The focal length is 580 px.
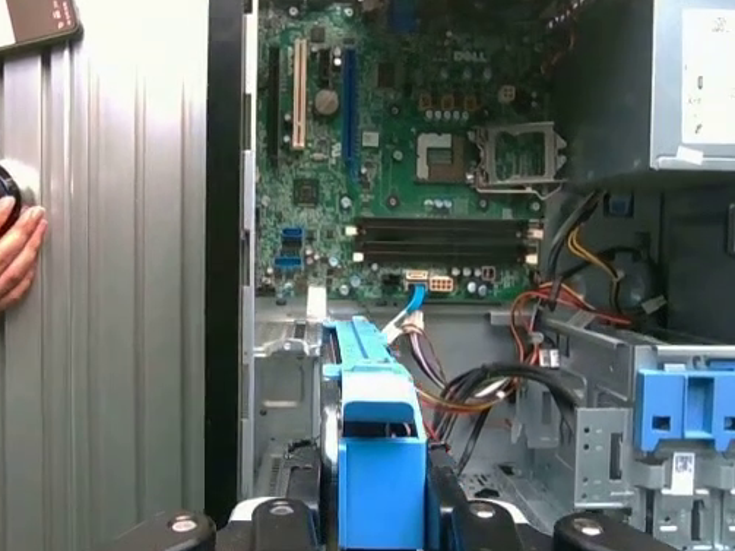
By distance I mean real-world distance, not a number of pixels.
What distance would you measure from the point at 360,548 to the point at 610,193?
1.447 feet

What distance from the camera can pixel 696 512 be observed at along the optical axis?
14.25 inches

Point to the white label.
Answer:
[719,76]

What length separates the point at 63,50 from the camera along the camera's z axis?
460mm

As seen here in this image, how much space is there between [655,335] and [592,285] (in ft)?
0.227

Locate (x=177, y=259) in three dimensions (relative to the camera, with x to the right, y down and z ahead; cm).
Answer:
(-16.1, -1.4, 47.8)

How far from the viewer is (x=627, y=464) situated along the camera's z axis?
1.164 ft

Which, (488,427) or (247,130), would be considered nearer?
(247,130)

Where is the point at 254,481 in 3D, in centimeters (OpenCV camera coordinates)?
(-8.4, 15.3, 42.8)

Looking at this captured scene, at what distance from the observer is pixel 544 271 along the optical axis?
1.609ft

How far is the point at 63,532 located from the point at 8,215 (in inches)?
10.69

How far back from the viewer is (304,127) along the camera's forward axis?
456 mm

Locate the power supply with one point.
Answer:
(614, 63)

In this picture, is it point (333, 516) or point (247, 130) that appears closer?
point (333, 516)

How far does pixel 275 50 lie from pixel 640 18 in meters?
0.261

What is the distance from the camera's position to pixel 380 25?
1.531ft

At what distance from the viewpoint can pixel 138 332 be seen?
47.9 cm

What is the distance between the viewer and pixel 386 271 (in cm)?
47.7

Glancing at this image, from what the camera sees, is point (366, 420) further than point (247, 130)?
No
